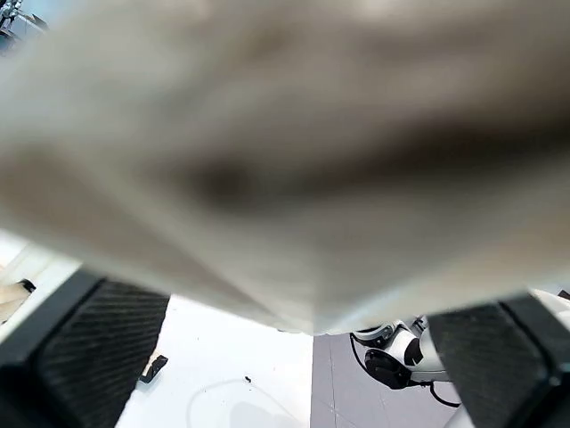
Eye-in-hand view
**What's the camera's distance to pixel [549, 227]?
Options: 11.9 cm | 5.9 cm | 23.9 cm**
5.9 cm

**Find the depth of pixel [140, 67].
Options: 15.3 cm | 7.8 cm | 4.0 cm**
7.8 cm

**Distance of pixel [41, 78] from camera < 4.7 cm?
Options: No | Yes**
No

**Not the pixel distance, the real one: how far is pixel [140, 67] from pixel [451, 17]?
Options: 5.4 cm | 8.6 cm**
8.6 cm

**What depth does the camera see pixel [391, 185] at?
Options: 9.0 cm | 6.1 cm**
6.1 cm

**How far back from the lens is pixel [451, 17]?
Options: 4.3 cm | 6.9 cm | 1.7 cm | 2.7 cm**
6.9 cm

